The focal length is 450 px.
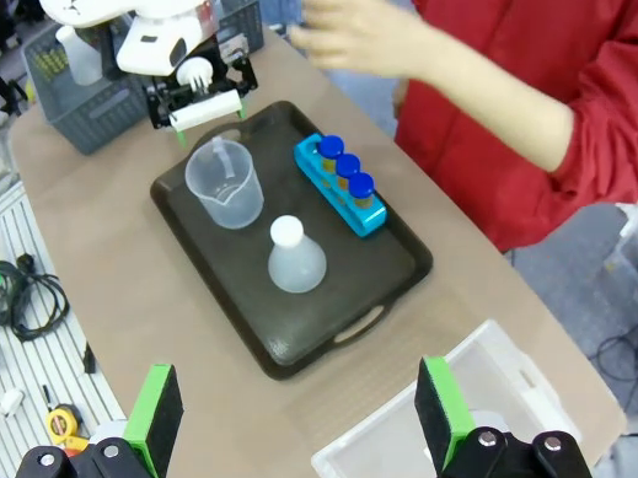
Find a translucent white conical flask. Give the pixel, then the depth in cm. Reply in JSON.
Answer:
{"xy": [298, 258], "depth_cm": 55.7}

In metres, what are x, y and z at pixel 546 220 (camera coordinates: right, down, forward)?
(0.355, -0.029, 0.637)

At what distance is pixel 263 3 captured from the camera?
1.846 metres

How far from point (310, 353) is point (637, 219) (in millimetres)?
1532

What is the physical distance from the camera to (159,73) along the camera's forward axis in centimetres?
41.6

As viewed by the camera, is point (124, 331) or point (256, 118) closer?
point (124, 331)

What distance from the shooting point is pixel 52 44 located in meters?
0.790

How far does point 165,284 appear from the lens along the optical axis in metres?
0.662

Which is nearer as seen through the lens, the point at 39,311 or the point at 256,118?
the point at 256,118

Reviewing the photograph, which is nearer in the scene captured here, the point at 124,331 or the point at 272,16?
the point at 124,331

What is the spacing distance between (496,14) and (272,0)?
63.41 inches

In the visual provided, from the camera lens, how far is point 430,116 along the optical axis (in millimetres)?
691

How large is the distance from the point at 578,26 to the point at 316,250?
432mm

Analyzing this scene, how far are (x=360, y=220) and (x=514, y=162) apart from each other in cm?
23.5

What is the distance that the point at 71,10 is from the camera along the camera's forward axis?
35.2cm

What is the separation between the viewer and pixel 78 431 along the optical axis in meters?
0.681

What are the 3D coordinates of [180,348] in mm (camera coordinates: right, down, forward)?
(-203, 161, 623)

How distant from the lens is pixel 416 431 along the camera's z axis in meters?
0.564
